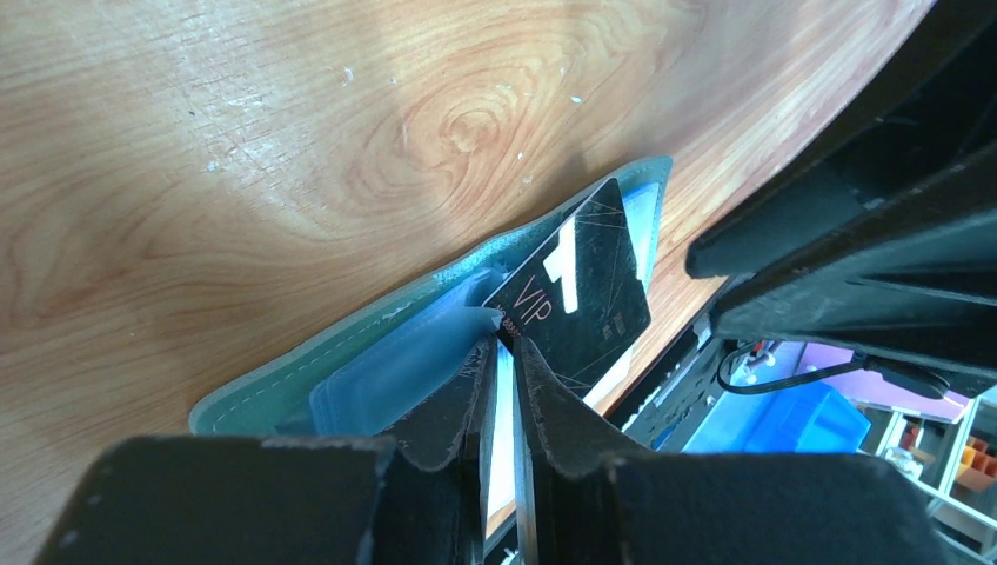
For the dark credit card at column 569, row 300 to end up at the pale teal bifold card holder at column 251, row 409, does it shift right or left?

left

Please state whether the dark credit card at column 569, row 300 is down or up from the pale teal bifold card holder at column 251, row 409 in the image frame.

up

Suppose the dark credit card at column 569, row 300 doesn't move. Would the pale teal bifold card holder at column 251, row 409 have to travel farther from the camera or closer to the camera to reach it?

farther

